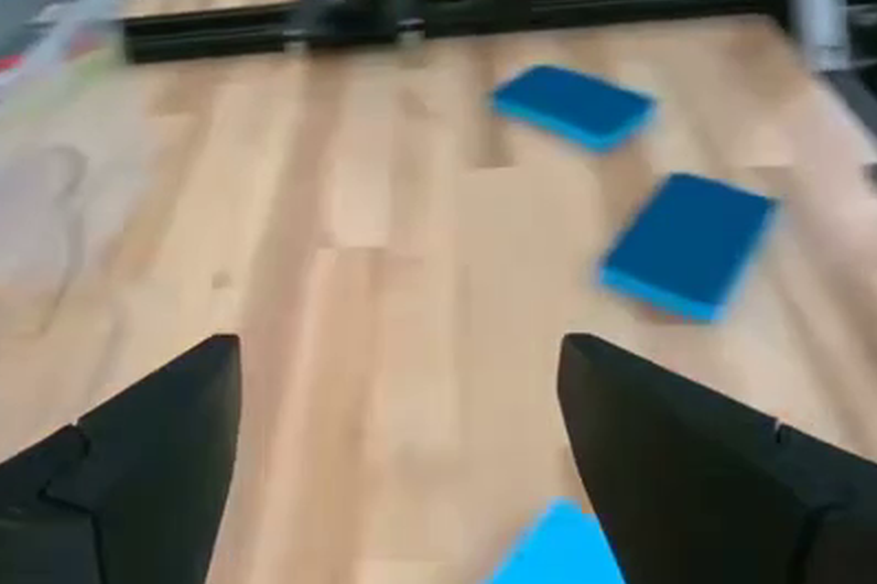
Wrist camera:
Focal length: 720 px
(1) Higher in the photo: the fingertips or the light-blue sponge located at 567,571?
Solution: the fingertips
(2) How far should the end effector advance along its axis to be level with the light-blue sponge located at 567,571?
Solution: 4.4 in
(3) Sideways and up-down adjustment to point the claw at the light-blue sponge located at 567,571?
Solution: 2.9 in to the right and 5.9 in down
